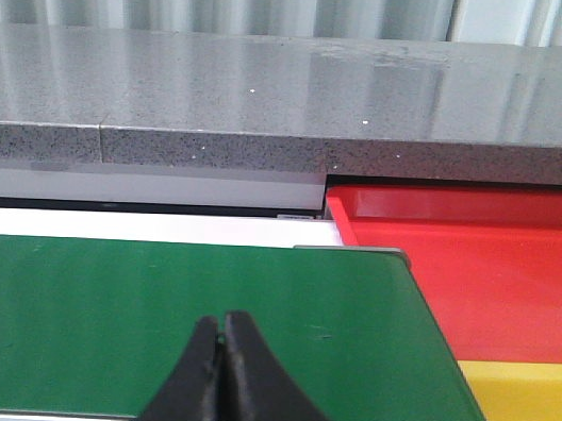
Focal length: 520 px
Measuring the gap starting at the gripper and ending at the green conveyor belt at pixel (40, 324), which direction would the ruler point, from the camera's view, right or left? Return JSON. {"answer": "left"}
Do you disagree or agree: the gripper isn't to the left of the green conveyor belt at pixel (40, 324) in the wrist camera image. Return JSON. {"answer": "agree"}
